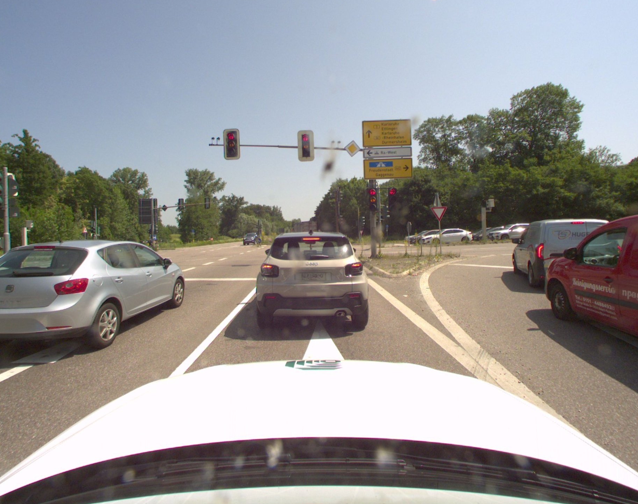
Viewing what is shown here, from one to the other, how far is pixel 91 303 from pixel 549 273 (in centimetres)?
731

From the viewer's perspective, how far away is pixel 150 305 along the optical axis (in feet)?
19.2

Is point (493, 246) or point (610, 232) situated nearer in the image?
point (610, 232)

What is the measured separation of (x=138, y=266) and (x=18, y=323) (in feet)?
6.29

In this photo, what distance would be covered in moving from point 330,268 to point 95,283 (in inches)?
125

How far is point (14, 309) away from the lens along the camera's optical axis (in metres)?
3.98

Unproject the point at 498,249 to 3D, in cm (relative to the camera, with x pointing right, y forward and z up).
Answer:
(1144, 2216, 21)

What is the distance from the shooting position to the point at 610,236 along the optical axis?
16.4ft

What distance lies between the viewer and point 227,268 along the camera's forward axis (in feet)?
48.7

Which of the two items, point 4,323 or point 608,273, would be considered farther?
point 608,273

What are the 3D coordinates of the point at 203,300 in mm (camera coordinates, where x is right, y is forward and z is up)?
(-2654, 7728, -1084)

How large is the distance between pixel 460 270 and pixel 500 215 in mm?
41368

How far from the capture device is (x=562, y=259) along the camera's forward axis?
5.90 m

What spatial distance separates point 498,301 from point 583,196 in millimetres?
50201

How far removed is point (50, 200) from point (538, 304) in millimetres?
76808

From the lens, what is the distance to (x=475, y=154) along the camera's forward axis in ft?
238

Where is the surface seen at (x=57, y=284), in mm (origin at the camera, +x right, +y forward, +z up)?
(-3207, 4075, -388)

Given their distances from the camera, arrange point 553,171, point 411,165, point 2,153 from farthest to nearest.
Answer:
point 2,153, point 553,171, point 411,165

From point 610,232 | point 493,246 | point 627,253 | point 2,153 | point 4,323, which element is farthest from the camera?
point 2,153

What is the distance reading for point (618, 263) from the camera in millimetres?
4544

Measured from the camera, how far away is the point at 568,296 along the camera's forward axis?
18.7 feet

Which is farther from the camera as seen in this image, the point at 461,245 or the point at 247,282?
the point at 461,245

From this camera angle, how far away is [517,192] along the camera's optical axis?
46475mm
